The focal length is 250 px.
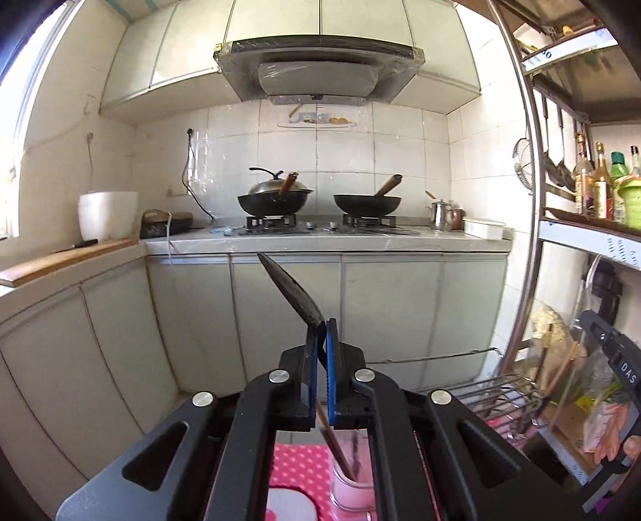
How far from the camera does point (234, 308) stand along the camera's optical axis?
0.879 m

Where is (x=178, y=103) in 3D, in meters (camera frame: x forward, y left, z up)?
(1.019, 0.824, 0.929)

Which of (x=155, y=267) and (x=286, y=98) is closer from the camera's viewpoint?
(x=155, y=267)

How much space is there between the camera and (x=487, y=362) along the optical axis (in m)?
1.006

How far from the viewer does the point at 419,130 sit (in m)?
1.286

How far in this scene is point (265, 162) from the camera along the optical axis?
129.1 cm

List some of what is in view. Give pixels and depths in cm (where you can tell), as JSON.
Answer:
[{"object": "pink dotted towel", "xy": [297, 465], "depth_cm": 31.3}, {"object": "pink utensil cup", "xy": [351, 491]}, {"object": "black spoon", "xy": [291, 291], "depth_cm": 11.3}, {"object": "wooden chopstick", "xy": [335, 447]}]

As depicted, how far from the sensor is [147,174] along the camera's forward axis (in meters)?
1.235

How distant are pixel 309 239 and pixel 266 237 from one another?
5.81 inches

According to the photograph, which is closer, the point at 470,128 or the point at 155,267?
the point at 155,267

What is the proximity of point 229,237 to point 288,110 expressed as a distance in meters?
0.908

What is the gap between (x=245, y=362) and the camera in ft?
3.075

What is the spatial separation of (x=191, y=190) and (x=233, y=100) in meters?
0.601

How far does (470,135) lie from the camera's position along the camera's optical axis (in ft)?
3.498

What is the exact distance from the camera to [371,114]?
4.111ft

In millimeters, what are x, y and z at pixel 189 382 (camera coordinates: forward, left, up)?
(962, 632, -565)

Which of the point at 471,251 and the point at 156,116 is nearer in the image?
the point at 471,251

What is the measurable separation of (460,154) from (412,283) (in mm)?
934
